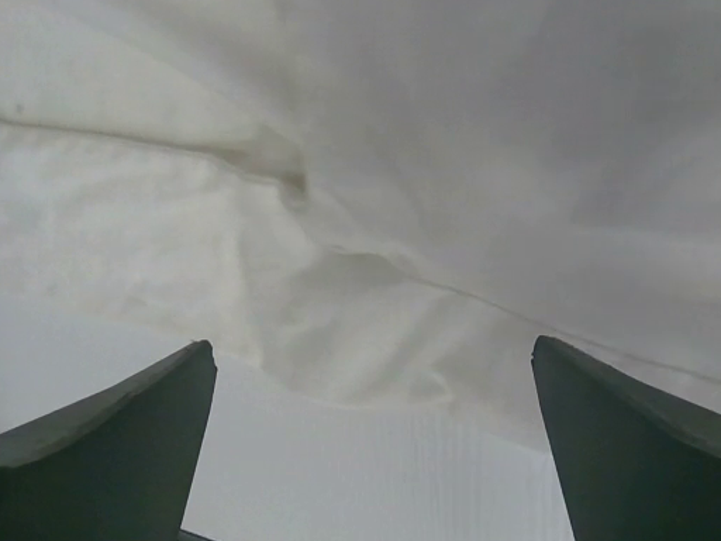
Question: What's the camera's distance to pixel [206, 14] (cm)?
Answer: 20.2 centimetres

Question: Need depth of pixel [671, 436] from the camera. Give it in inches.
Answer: 3.1 inches

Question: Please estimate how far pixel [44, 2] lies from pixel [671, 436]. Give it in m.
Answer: 0.268 metres

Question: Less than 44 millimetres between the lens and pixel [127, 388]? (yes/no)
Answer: No

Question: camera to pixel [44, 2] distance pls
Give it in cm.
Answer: 23.1 centimetres

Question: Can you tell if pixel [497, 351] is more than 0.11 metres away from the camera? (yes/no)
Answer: Yes

